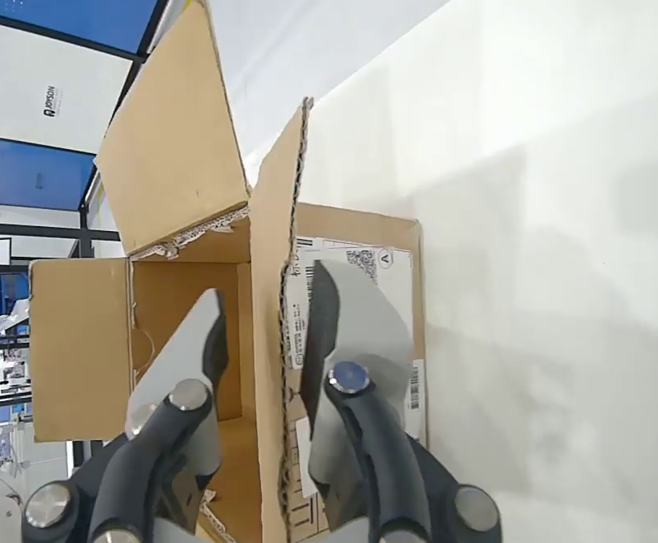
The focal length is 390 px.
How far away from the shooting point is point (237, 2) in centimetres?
185.7

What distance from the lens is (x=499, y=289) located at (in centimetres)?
28.5

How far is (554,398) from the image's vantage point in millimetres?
260

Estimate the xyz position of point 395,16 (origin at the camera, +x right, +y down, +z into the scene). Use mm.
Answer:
(182, -703, 1115)

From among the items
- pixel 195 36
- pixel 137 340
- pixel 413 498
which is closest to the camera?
pixel 413 498

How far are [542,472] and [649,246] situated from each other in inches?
6.01

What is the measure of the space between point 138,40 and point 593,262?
123.09 inches

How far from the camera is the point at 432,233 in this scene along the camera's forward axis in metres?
0.325

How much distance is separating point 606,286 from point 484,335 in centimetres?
8.2

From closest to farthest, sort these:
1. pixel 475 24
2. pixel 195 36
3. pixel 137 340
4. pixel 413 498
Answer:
pixel 413 498
pixel 195 36
pixel 475 24
pixel 137 340

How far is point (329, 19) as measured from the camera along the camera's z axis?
4.372 feet

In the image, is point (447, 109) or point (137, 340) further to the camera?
point (137, 340)

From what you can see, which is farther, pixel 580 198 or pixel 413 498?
pixel 580 198

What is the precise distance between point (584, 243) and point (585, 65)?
0.106 meters

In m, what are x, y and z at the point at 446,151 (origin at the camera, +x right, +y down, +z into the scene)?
(0.087, -0.089, 0.315)

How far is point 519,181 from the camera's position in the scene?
27.5cm

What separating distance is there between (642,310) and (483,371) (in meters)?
0.104

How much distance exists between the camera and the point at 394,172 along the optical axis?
354 mm

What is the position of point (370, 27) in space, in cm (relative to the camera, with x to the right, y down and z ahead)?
(11.9, -71.9, 118.7)

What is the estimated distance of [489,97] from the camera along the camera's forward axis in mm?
290

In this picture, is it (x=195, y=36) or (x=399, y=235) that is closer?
(x=195, y=36)

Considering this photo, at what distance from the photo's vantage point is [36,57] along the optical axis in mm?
2404

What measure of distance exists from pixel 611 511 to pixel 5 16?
10.808ft
